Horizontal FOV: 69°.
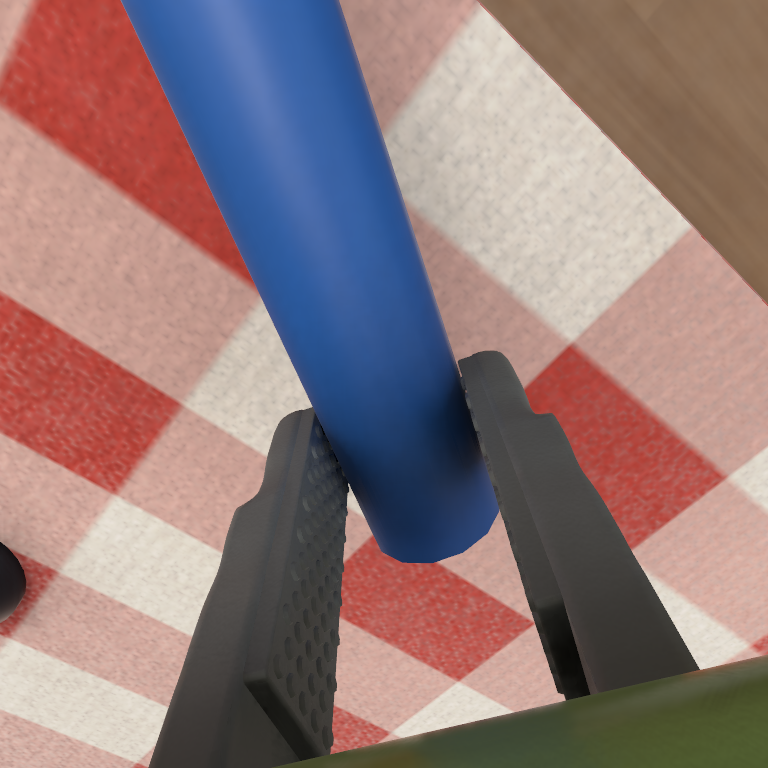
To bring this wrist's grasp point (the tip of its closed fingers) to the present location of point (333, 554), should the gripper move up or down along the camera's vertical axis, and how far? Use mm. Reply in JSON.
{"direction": "down", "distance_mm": 30}

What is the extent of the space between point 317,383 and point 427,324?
2.5 cm

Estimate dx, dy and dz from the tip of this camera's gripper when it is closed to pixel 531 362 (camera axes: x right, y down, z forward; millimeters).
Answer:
(69, -14, 131)

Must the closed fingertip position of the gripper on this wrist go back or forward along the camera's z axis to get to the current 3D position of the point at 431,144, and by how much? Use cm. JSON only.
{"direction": "forward", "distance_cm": 8.5}

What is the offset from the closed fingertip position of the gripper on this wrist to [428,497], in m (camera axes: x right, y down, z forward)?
(0.006, 0.022, -0.025)

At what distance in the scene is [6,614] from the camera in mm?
334

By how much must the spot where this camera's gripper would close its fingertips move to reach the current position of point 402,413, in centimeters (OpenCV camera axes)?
(0.0, 0.3, -3.5)

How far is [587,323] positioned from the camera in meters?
0.269

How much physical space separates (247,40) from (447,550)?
106 millimetres

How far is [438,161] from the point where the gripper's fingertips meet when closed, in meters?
0.132

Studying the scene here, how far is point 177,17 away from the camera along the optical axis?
0.082 metres

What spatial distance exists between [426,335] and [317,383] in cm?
2.4

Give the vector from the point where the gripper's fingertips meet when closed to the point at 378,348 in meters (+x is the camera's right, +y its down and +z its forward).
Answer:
(-0.005, -0.010, -0.041)

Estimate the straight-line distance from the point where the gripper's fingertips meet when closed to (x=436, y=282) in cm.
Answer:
12.4

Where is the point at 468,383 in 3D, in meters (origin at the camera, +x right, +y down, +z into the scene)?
(0.018, 0.000, 0.116)

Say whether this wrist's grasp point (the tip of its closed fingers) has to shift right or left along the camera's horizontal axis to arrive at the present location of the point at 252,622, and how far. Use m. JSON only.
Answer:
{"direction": "left", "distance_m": 0.022}

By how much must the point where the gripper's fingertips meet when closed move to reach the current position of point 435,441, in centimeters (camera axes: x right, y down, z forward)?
(0.7, 0.9, -2.9)

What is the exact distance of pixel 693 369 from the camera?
281mm

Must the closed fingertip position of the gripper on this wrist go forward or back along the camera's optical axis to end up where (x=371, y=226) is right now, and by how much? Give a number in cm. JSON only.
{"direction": "back", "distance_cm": 4.8}

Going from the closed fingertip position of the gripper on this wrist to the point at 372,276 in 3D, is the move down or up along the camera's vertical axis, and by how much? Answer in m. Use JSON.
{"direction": "up", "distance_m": 0.022}
